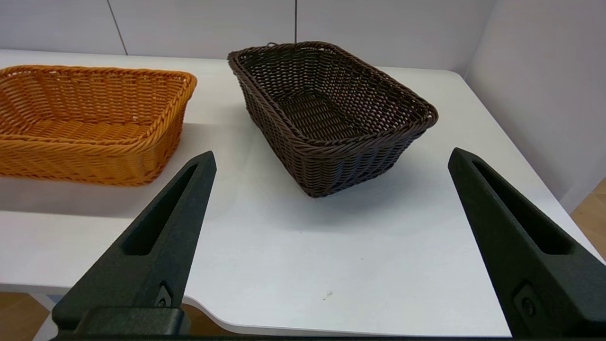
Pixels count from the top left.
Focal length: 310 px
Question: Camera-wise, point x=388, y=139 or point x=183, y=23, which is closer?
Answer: Between point x=183, y=23 and point x=388, y=139, the nearer to the camera turns out to be point x=388, y=139.

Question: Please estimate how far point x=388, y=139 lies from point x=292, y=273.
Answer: The vector from point x=388, y=139 to point x=292, y=273 has a length of 189 millimetres.

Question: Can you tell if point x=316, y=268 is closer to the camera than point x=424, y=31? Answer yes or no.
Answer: Yes

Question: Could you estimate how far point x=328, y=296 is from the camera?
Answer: The distance between the lens and point x=328, y=296 is 321 millimetres.

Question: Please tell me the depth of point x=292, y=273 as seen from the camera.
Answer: From where the picture was taken, point x=292, y=273 is about 341 millimetres away.

